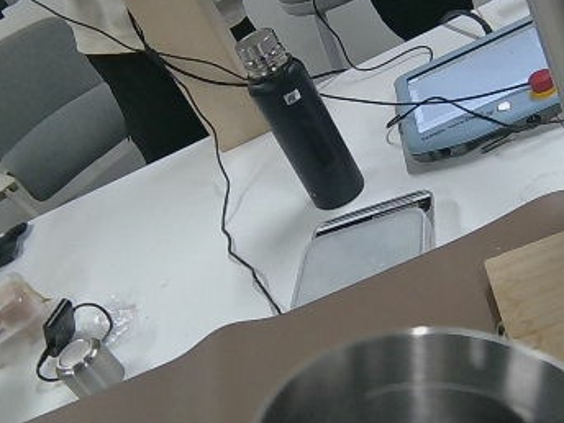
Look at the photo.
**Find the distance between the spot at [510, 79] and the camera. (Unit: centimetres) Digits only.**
91.6

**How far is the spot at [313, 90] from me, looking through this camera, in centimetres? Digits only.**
87.4

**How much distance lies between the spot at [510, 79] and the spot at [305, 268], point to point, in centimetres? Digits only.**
35.5

